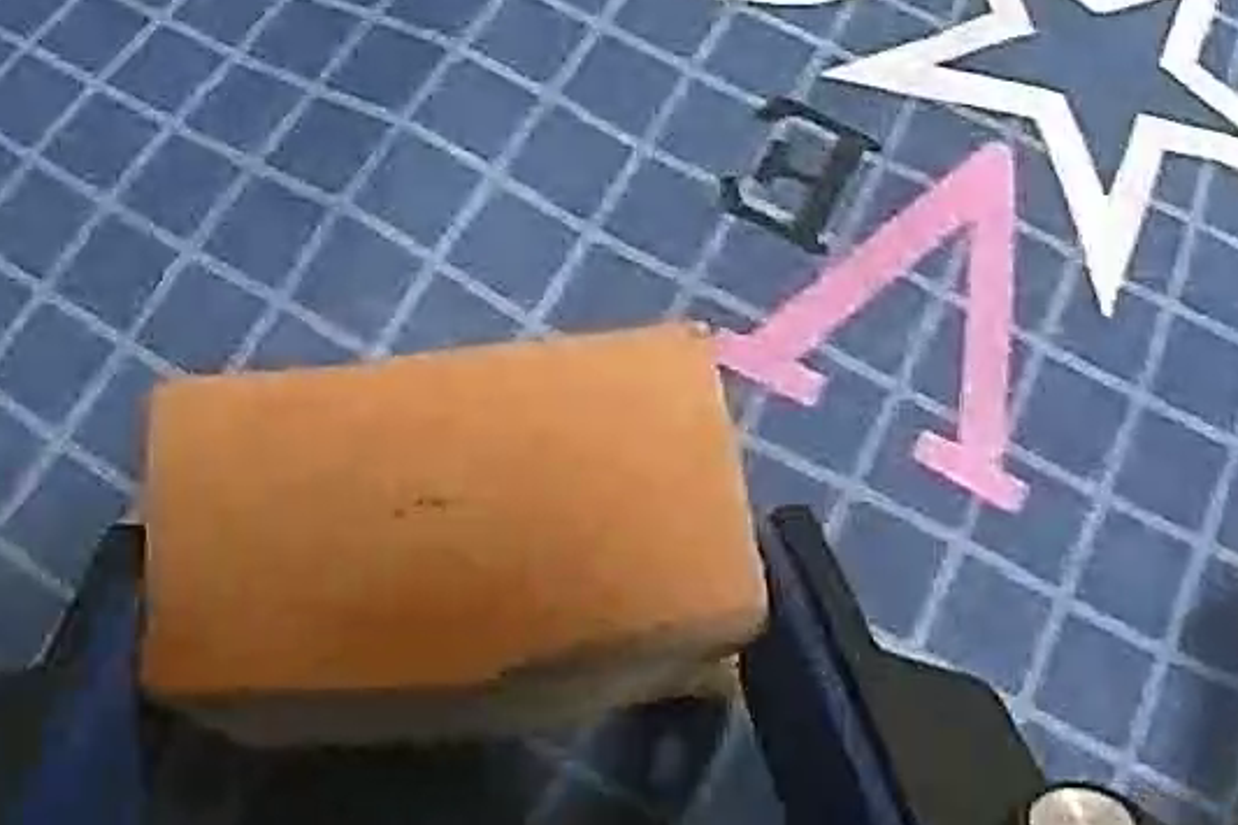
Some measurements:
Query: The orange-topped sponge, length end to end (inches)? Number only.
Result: 1.7
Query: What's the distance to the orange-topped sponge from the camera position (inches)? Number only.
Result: 3.8
